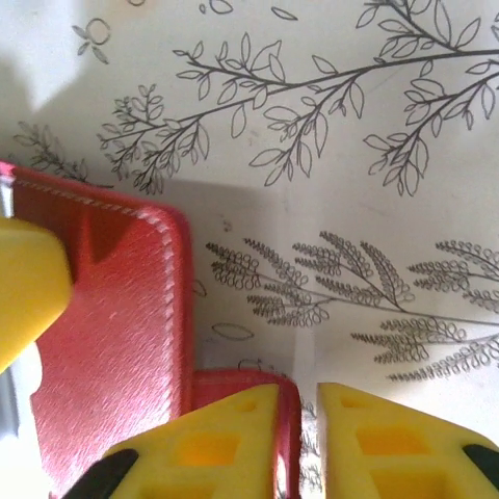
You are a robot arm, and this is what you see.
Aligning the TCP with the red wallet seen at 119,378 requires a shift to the left.
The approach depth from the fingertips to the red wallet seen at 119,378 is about 0.5 inches.
